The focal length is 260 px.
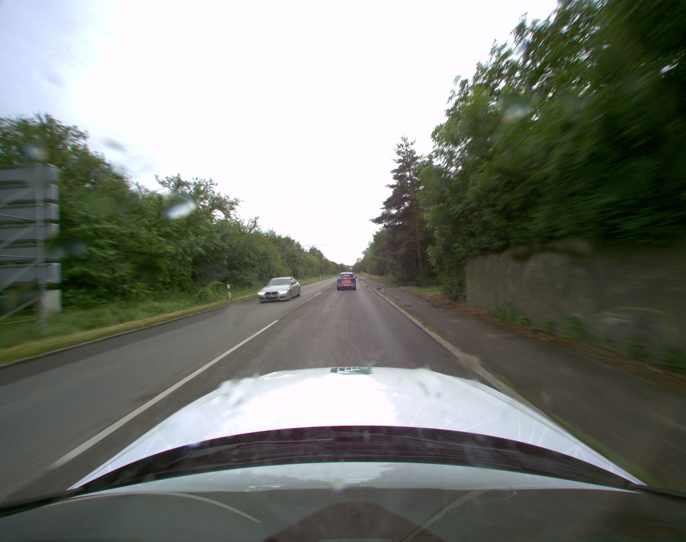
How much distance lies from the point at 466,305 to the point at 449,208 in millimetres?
3274

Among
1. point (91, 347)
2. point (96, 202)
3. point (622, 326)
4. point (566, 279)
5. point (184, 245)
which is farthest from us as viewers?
point (184, 245)

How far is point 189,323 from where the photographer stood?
9.05m

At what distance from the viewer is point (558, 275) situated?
203 inches

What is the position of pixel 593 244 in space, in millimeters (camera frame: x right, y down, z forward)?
(4240, -424, 4433)

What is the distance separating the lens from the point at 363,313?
31.4ft

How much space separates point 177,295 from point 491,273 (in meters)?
17.0

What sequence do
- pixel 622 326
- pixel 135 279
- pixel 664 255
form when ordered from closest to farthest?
pixel 664 255, pixel 622 326, pixel 135 279

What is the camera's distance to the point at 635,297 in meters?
3.73

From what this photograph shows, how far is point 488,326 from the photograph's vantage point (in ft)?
20.8

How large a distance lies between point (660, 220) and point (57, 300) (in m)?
16.4

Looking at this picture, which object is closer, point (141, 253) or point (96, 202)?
point (96, 202)

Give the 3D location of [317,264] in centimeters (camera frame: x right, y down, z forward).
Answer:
(-935, -140, 7883)

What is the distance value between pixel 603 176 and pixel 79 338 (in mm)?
11549

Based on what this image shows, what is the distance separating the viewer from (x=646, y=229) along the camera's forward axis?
342 centimetres

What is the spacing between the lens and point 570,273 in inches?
192

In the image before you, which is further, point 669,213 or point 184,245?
point 184,245

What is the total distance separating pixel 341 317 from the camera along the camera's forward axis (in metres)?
8.59

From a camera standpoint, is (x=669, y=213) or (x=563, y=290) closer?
(x=669, y=213)

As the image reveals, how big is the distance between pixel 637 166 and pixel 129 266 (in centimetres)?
1640

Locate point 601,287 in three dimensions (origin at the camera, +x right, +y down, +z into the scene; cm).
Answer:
(419, 30, 424)

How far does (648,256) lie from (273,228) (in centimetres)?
6150

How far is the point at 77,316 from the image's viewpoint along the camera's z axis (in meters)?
8.62
